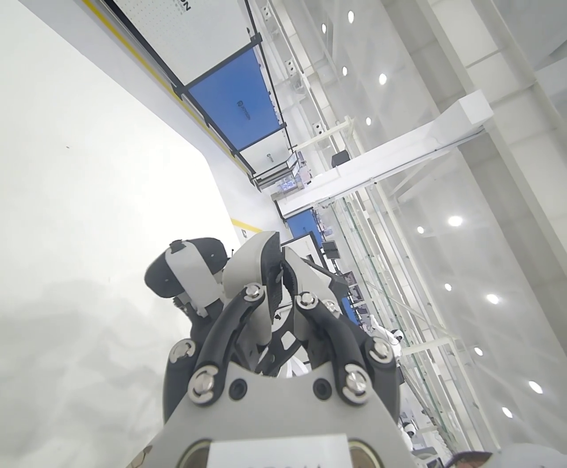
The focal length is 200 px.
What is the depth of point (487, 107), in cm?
203.7
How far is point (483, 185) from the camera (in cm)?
251.7
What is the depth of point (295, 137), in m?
4.227
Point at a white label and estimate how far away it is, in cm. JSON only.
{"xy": [317, 450], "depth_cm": 4.7}
